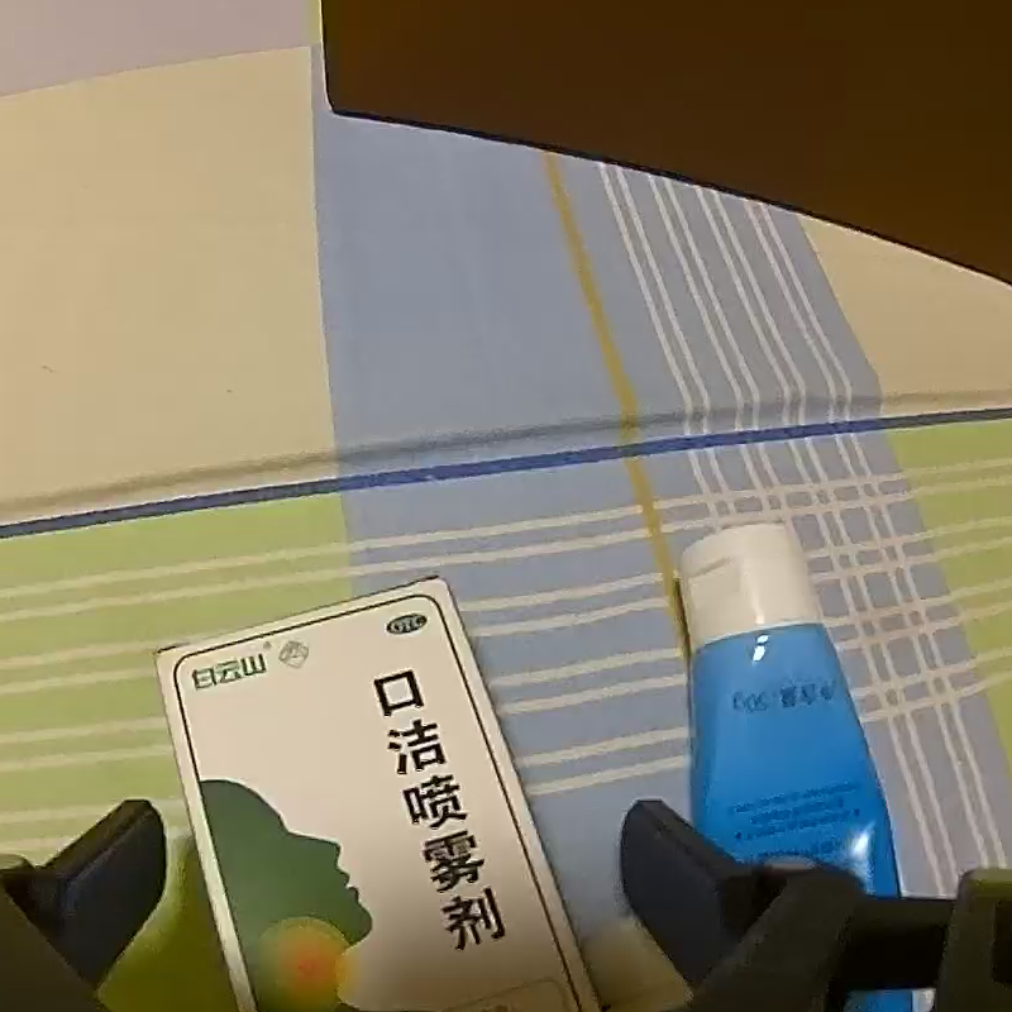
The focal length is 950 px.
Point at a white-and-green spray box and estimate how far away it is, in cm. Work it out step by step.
Pixel: (382, 825)
Edges: (213, 915), (536, 830)
Apparent size = √((536 − 213)² + (915 − 830)²) = 334 px
Actual size ≈ 5.5 cm
Distance = focal length × actual size ÷ apparent size = 950 × 5.5 ÷ 334 = 15.6 cm
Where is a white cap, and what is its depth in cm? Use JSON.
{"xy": [752, 582], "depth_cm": 17.9}
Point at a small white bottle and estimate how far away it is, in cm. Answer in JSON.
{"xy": [628, 977], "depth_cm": 17.1}
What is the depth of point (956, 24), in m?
0.179
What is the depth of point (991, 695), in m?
0.196
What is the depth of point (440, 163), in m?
0.259
